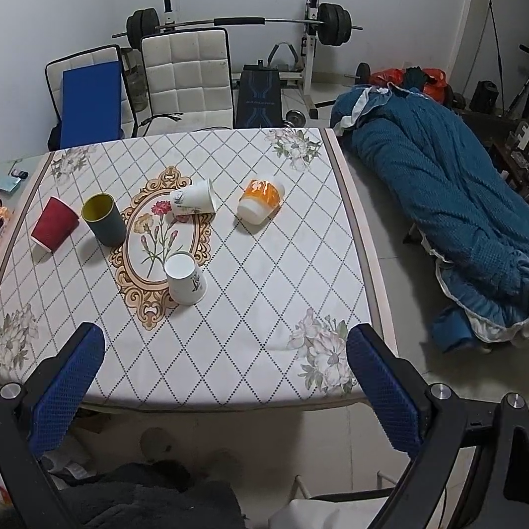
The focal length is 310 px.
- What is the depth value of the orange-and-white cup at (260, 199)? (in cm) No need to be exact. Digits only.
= 60
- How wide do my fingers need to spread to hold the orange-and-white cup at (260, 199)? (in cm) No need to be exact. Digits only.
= 8
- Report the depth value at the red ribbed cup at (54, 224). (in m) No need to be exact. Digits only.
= 0.62
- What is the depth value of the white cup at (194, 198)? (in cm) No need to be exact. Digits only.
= 63
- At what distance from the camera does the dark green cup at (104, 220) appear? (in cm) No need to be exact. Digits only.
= 56
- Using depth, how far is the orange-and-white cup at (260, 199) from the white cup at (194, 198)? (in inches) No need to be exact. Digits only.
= 5
